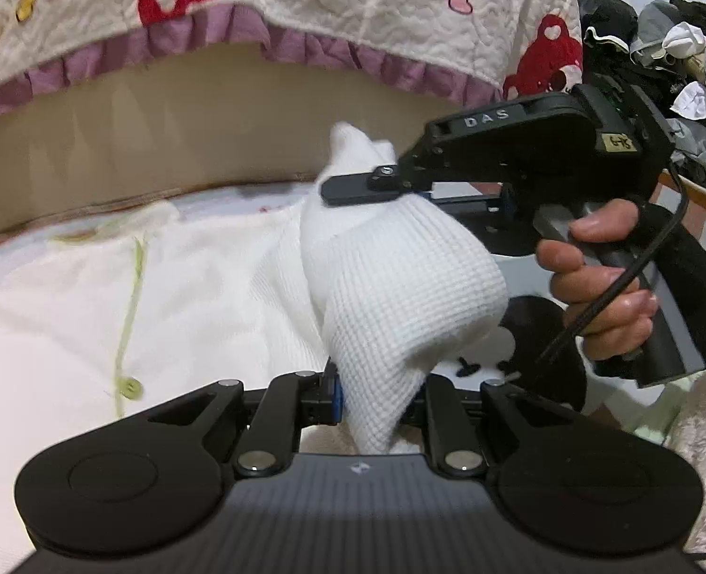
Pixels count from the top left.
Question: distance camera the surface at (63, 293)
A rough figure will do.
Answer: 11in

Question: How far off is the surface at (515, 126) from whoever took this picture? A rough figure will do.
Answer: 5in

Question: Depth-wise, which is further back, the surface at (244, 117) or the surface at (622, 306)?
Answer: The surface at (244, 117)

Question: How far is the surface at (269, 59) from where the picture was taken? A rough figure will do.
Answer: 13in

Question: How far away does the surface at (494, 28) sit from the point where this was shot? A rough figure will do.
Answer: 16in

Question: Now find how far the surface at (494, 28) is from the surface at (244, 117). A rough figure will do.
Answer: 16in

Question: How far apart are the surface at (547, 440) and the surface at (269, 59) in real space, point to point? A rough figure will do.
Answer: 16in

